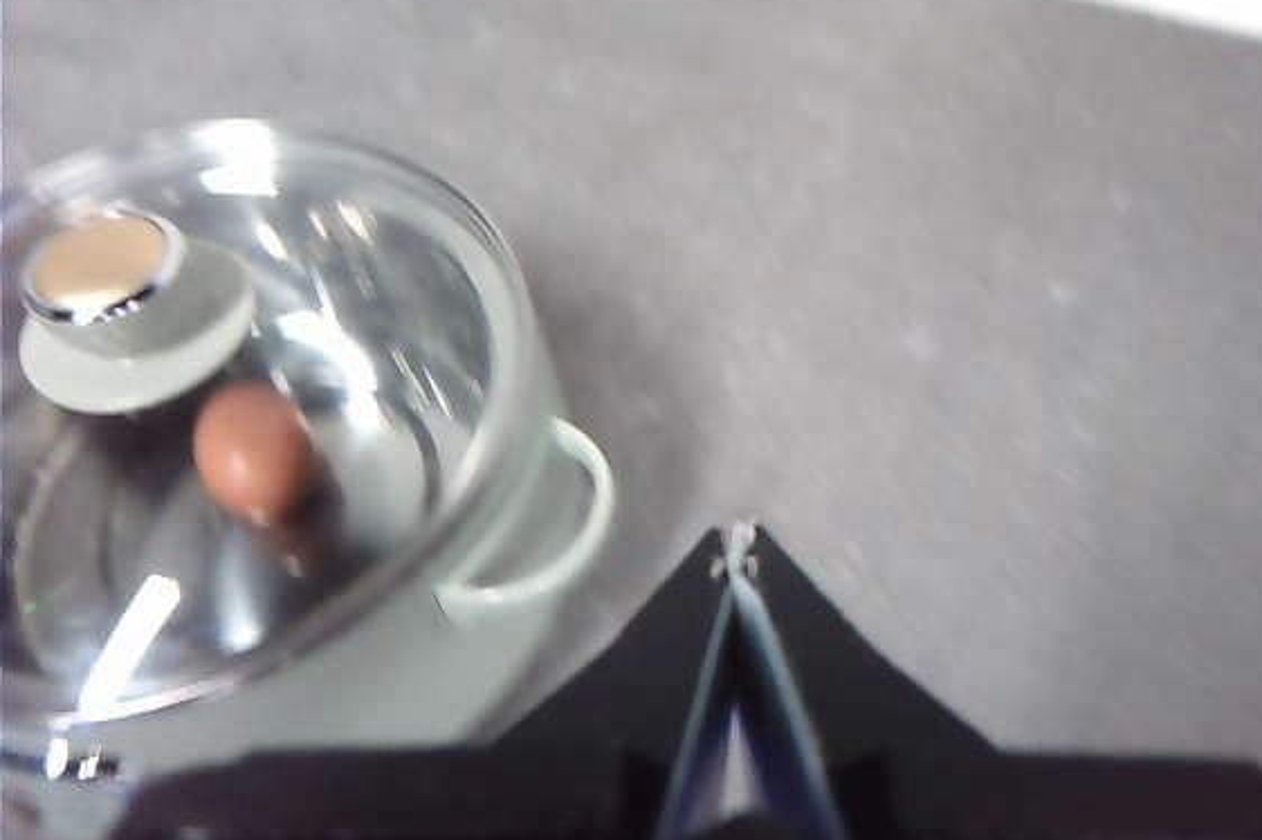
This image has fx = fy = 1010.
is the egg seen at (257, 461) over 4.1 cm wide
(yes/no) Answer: Yes.
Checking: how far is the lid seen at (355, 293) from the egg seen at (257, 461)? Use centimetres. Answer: 8.5
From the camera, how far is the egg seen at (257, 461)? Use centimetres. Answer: 38.3
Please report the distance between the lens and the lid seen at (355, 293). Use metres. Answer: 0.431
